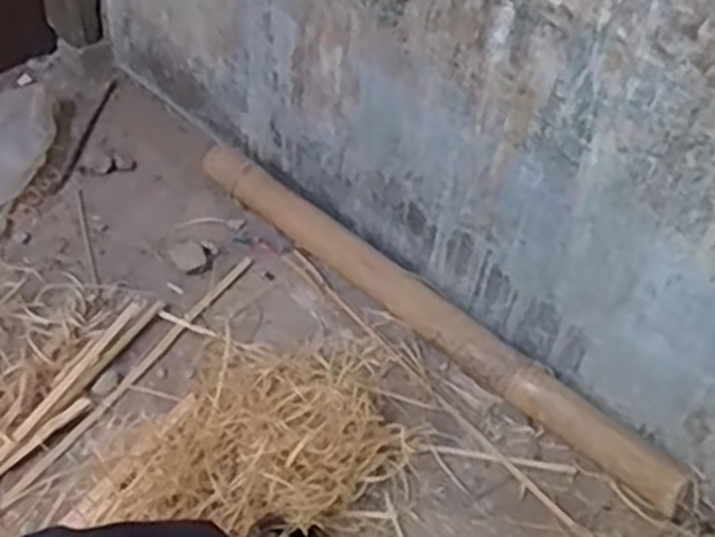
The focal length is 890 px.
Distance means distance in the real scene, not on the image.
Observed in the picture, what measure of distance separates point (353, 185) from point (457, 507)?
20.09 inches

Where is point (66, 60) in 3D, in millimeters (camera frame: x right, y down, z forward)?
(-572, -410, 1742)

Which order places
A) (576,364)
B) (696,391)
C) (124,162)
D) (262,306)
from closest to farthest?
(696,391), (576,364), (262,306), (124,162)

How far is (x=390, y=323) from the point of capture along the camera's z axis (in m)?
1.293

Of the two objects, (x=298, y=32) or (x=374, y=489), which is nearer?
(x=374, y=489)

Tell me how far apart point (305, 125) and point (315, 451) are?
0.553 meters

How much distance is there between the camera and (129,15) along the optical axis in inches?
64.45

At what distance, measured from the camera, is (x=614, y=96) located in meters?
0.942

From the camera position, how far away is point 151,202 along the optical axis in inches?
59.51

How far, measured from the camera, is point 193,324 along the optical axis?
1.297 m

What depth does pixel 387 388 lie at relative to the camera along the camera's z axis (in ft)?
3.959

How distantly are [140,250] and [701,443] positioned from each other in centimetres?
86.4

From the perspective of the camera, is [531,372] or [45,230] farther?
[45,230]

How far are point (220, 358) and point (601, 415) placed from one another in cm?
51.6

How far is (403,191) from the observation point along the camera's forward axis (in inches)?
50.67

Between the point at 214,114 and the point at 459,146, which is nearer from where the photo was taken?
the point at 459,146

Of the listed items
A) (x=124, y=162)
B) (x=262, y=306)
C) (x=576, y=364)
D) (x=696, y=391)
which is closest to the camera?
(x=696, y=391)

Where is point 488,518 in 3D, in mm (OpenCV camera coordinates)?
(163, 313, 1125)

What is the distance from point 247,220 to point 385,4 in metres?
0.487

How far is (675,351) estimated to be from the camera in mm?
1064

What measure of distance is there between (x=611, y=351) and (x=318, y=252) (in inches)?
18.25

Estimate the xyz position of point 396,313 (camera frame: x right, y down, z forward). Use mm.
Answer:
(57, 65, 1298)

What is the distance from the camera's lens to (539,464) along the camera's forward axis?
1.183 metres
